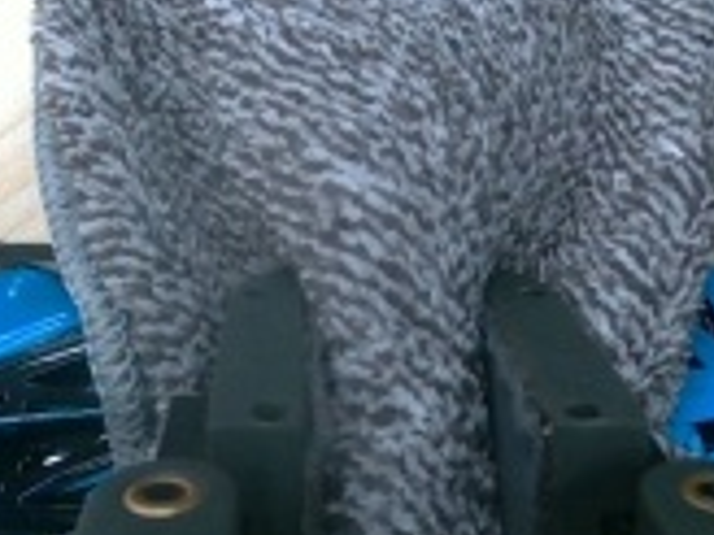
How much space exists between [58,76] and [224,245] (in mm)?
27

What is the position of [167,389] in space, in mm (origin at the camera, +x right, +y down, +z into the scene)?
(-20, 13, 96)

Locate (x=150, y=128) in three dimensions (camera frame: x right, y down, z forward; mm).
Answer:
(-23, -15, 102)

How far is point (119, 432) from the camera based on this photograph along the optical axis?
9.7cm

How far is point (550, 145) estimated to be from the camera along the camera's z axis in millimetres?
104

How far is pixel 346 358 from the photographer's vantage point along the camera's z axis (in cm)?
9.1

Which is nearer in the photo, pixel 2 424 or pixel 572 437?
pixel 572 437

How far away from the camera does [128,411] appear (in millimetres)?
96

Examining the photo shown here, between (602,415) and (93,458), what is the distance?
0.218ft

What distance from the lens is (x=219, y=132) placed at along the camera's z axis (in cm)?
10.1

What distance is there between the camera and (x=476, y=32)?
10.6 centimetres

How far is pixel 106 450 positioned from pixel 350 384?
0.129 feet

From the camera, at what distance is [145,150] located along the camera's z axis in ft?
0.331

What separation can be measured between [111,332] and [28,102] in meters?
0.107

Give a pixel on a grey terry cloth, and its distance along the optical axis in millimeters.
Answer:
(398, 93), 101 millimeters

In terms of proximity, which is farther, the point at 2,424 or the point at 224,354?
the point at 2,424

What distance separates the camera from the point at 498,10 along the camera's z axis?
10.8cm

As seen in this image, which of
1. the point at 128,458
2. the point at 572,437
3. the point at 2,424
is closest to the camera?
the point at 572,437
